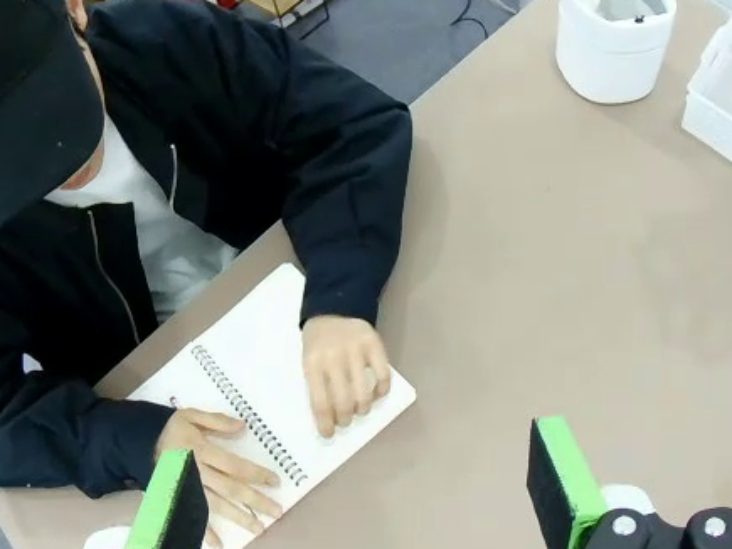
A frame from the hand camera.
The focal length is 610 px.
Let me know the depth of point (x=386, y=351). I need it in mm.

615mm

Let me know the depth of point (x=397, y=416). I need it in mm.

584mm

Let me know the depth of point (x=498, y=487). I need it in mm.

542mm

